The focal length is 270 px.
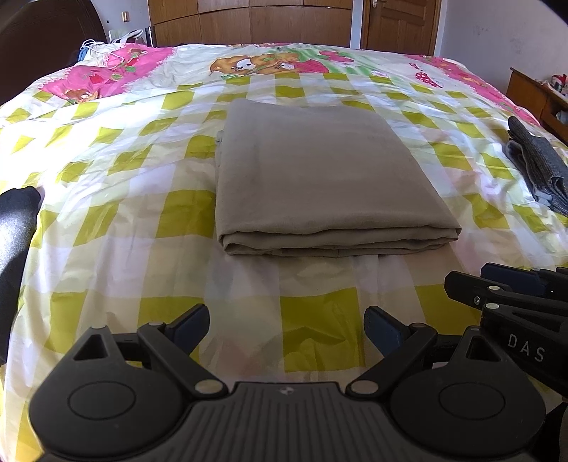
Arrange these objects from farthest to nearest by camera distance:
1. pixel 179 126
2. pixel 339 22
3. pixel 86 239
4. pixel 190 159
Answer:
pixel 339 22 > pixel 179 126 > pixel 190 159 > pixel 86 239

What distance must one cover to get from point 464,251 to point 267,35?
7.365 ft

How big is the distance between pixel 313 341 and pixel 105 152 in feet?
1.282

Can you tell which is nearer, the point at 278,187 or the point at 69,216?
the point at 278,187

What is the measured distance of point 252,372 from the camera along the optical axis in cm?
15.1

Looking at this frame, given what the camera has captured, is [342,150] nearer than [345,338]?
No

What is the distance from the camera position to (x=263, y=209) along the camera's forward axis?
0.607 ft

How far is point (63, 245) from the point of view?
0.687 ft

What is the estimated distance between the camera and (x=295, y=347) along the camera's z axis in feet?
0.527

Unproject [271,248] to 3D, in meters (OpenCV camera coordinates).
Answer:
(-0.010, 0.001, 0.182)

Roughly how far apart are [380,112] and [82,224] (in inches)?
17.67

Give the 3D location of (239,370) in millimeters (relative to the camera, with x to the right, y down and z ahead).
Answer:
(-29, 77, 152)

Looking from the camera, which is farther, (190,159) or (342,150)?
(190,159)

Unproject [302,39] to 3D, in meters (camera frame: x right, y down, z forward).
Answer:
(0.137, -1.690, 1.677)

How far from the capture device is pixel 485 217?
0.234 metres

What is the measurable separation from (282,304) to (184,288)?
0.242ft

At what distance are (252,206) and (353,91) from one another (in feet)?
1.342

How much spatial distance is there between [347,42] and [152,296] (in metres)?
2.409

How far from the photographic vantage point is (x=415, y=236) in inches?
7.50

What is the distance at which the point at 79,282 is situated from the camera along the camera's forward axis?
7.22 inches

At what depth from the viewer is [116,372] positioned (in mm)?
57

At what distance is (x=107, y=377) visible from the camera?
0.174 ft

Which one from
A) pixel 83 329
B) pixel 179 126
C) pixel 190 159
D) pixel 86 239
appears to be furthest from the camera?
pixel 179 126
